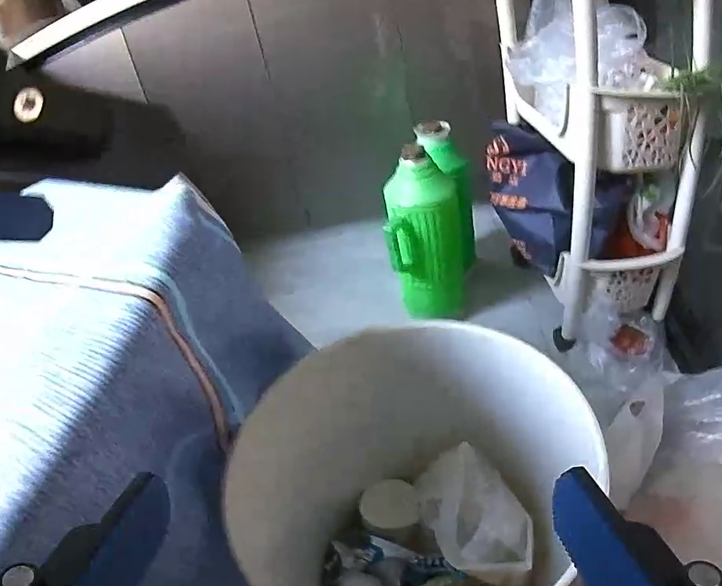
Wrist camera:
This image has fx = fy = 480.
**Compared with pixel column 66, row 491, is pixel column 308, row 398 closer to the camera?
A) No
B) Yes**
A)

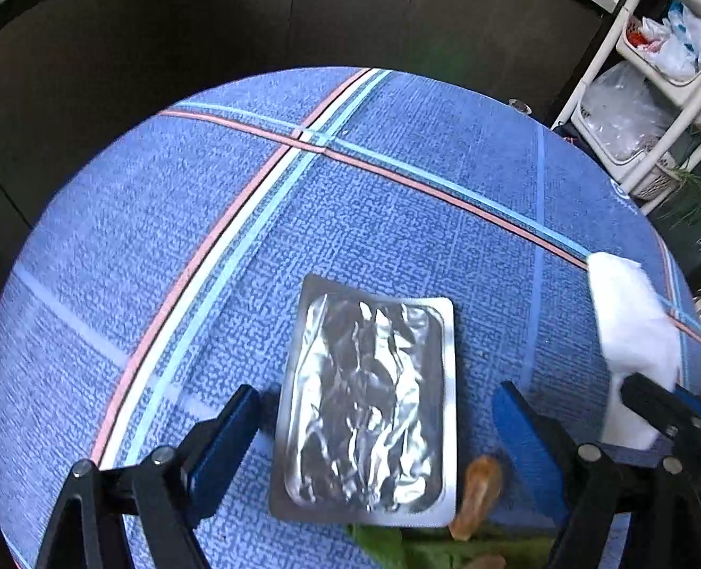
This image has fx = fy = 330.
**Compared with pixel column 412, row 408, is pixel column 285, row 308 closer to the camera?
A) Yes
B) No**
B)

